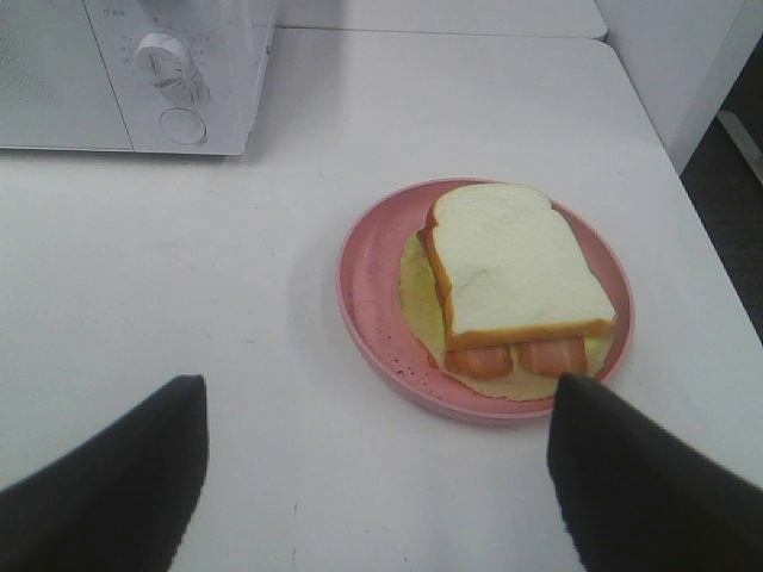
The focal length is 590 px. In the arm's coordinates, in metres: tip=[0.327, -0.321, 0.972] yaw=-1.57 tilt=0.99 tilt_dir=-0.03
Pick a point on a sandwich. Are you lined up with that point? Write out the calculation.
Sandwich: at (504, 303)
Going straight down, the gripper lands: below the image
Offset right in the image ≈ 0.093 m
Offset up in the image ≈ 0.155 m
Image right, in the arm's axes = (cos(yaw), sin(yaw)) = (cos(-1.57), sin(-1.57)) = (0.001, -1.000)
Image up, in the arm's axes = (-sin(yaw), cos(yaw)) = (1.000, 0.001)
Move = offset right × image right + offset up × image up = 0.093 × (0.001, -1.000) + 0.155 × (1.000, 0.001) = (0.155, -0.093) m
New position = tip + move = (0.327, -0.321) + (0.155, -0.093) = (0.482, -0.414) m
Length of the move = √(0.155² + (-0.093)²) = 0.181 m
Lined up (within 0.02 m)? 0.181 ≥ 0.02, so no
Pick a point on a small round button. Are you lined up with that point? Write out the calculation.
Small round button: at (181, 125)
Going straight down, the gripper lands: below the image
Offset right in the image ≈ -0.145 m
Offset up in the image ≈ 0.334 m
Image right, in the arm's axes = (cos(yaw), sin(yaw)) = (cos(-1.57), sin(-1.57)) = (0.001, -1.000)
Image up, in the arm's axes = (-sin(yaw), cos(yaw)) = (1.000, 0.001)
Move = offset right × image right + offset up × image up = -0.145 × (0.001, -1.000) + 0.334 × (1.000, 0.001) = (0.334, 0.145) m
New position = tip + move = (0.327, -0.321) + (0.334, 0.145) = (0.661, -0.176) m
Length of the move = √(0.334² + 0.145²) = 0.364 m
Lined up (within 0.02 m)? 0.364 ≥ 0.02, so no
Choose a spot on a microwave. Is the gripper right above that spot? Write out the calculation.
Microwave: at (136, 76)
Going straight down, the gripper lands: below the image
Offset right in the image ≈ -0.170 m
Offset up in the image ≈ 0.337 m
Image right, in the arm's axes = (cos(yaw), sin(yaw)) = (cos(-1.57), sin(-1.57)) = (0.001, -1.000)
Image up, in the arm's axes = (-sin(yaw), cos(yaw)) = (1.000, 0.001)
Move = offset right × image right + offset up × image up = -0.170 × (0.001, -1.000) + 0.337 × (1.000, 0.001) = (0.337, 0.170) m
New position = tip + move = (0.327, -0.321) + (0.337, 0.170) = (0.664, -0.151) m
Length of the move = √(0.337² + 0.170²) = 0.377 m
Lined up (within 0.02 m)? 0.377 ≥ 0.02, so no
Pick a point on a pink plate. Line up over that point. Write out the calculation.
Pink plate: at (372, 249)
Going straight down, the gripper lands: below the image
Offset right in the image ≈ 0.011 m
Offset up in the image ≈ 0.229 m
Image right, in the arm's axes = (cos(yaw), sin(yaw)) = (cos(-1.57), sin(-1.57)) = (0.001, -1.000)
Image up, in the arm's axes = (-sin(yaw), cos(yaw)) = (1.000, 0.001)
Move = offset right × image right + offset up × image up = 0.011 × (0.001, -1.000) + 0.229 × (1.000, 0.001) = (0.229, -0.011) m
New position = tip + move = (0.327, -0.321) + (0.229, -0.011) = (0.556, -0.332) m
Length of the move = √(0.229² + (-0.011)²) = 0.229 m
Lined up before the move (within 0.02 m)? 0.229 ≥ 0.02, so no
